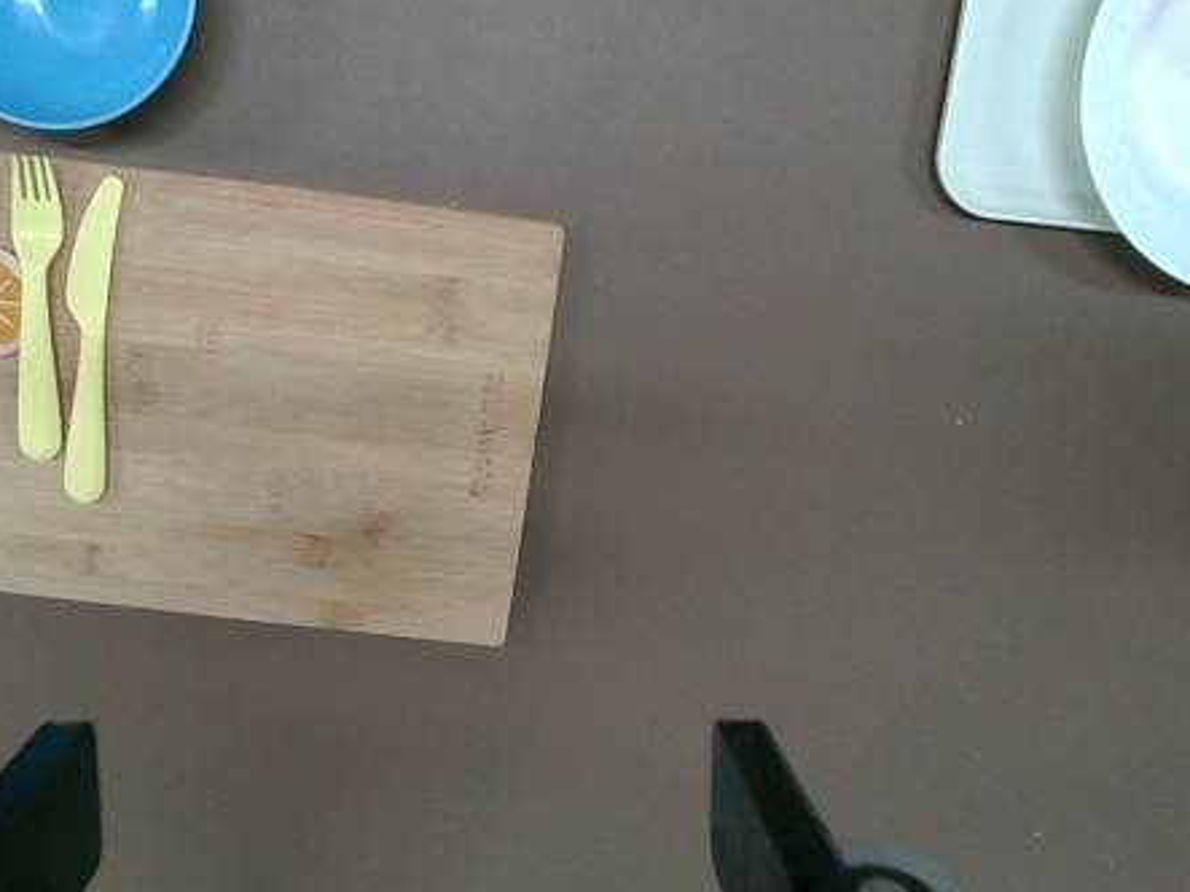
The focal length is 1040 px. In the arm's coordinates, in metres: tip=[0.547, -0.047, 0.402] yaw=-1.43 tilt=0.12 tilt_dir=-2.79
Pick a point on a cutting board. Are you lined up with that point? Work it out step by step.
Cutting board: at (331, 358)
Spot straight below the gripper: (434, 313)
Offset right in the image ≈ -0.055 m
Offset up in the image ≈ -0.024 m
Image right, in the arm's axes = (cos(yaw), sin(yaw)) = (cos(-1.43), sin(-1.43)) = (0.140, -0.990)
Image up, in the arm's axes = (-sin(yaw), cos(yaw)) = (0.990, 0.140)
Move = offset right × image right + offset up × image up = -0.055 × (0.140, -0.990) + (-0.024) × (0.990, 0.140) = (-0.031, 0.051) m
Goal = tip + move = (0.547, -0.047) + (-0.031, 0.051) = (0.516, 0.004) m
Distance to move = √((-0.031)² + 0.051²) = 0.060 m
Lined up (within 0.02 m)? 0.060 ≥ 0.02, so no
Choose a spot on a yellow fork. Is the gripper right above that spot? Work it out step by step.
Yellow fork: at (38, 216)
Spot straight below the gripper: (434, 313)
Offset right in the image ≈ -0.200 m
Offset up in the image ≈ 0.055 m
Image right, in the arm's axes = (cos(yaw), sin(yaw)) = (cos(-1.43), sin(-1.43)) = (0.140, -0.990)
Image up, in the arm's axes = (-sin(yaw), cos(yaw)) = (0.990, 0.140)
Move = offset right × image right + offset up × image up = -0.200 × (0.140, -0.990) + 0.055 × (0.990, 0.140) = (0.026, 0.206) m
Goal = tip + move = (0.547, -0.047) + (0.026, 0.206) = (0.573, 0.159) m
Distance to move = √(0.026² + 0.206²) = 0.208 m
Lined up (within 0.02 m)? 0.208 ≥ 0.02, so no
